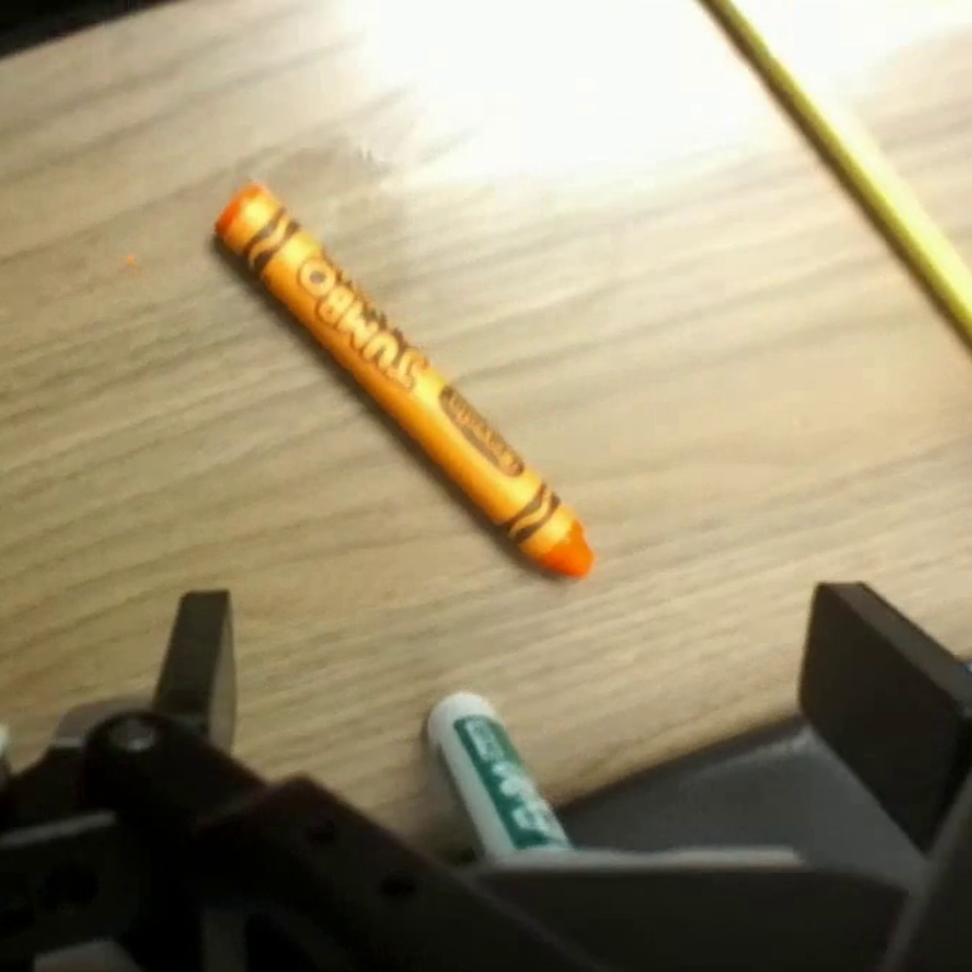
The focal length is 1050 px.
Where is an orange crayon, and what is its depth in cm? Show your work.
Position in the image: (407, 385)
Edge pixels: (232, 201), (586, 573)
Span in the image = sqrt((586 - 232)^2 + (573 - 201)^2) = 514 px
Physical span ≈ 12.0 cm
Depth = focal length * physical span / span in the image = 1050 * 12.0 / 514 = 24.5 cm
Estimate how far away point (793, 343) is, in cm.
25.5
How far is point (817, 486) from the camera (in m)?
0.260
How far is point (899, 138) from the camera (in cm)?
24.8
